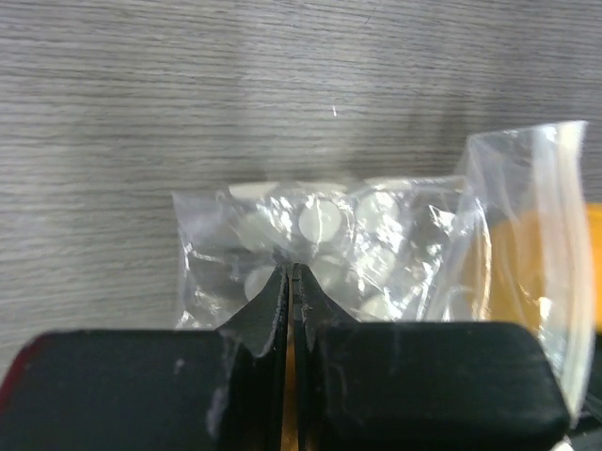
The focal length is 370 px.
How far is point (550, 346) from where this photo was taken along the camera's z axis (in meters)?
0.109

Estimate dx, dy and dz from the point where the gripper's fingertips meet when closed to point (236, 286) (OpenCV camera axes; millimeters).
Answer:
(-23, 6, 1)

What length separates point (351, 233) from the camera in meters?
0.151

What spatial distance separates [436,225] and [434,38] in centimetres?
7.5

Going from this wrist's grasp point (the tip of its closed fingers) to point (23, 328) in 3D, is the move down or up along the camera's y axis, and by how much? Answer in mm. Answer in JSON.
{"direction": "down", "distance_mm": 19}

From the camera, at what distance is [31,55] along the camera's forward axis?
0.111 meters

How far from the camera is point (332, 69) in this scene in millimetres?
137

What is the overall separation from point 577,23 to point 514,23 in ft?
0.112

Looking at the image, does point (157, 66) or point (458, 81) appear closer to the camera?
point (157, 66)

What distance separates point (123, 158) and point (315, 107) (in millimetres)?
71

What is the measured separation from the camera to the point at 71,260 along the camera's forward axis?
132 mm

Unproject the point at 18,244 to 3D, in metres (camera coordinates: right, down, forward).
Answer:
(-0.098, 0.006, 0.126)

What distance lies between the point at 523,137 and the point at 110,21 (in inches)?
5.50

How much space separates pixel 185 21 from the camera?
11.9 cm

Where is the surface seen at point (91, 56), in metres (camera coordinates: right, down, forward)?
(-0.066, -0.054, 0.115)

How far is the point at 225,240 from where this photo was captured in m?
0.144

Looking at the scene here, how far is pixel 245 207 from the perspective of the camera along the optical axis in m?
0.142

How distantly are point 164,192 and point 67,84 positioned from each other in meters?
0.045

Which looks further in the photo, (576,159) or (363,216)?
(363,216)

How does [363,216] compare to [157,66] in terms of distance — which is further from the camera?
[363,216]

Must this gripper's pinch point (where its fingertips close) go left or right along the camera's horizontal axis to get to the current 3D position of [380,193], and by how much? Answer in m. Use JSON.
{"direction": "right", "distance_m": 0.036}

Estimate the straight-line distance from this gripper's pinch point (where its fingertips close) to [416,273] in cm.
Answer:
5.4

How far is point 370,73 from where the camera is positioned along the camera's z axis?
142 mm

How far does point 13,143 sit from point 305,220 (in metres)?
0.101

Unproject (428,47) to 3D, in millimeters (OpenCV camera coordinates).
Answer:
(50, -71, 145)
